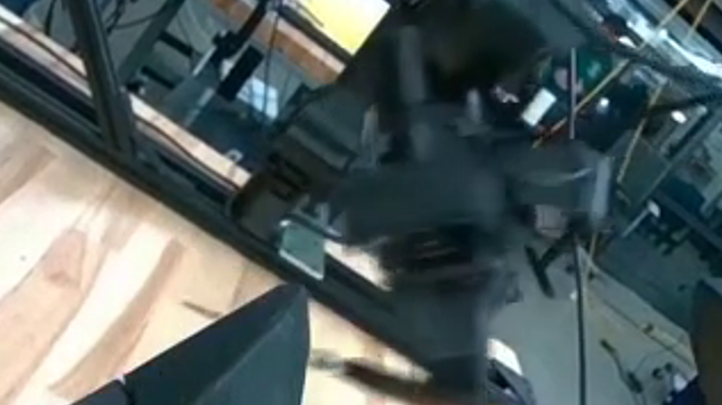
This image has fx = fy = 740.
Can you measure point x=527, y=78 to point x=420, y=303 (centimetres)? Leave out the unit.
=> 11.7
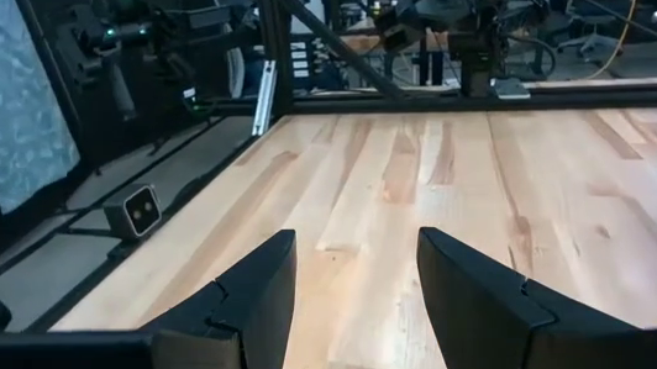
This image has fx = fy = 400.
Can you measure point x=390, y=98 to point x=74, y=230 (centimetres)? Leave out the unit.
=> 183.4
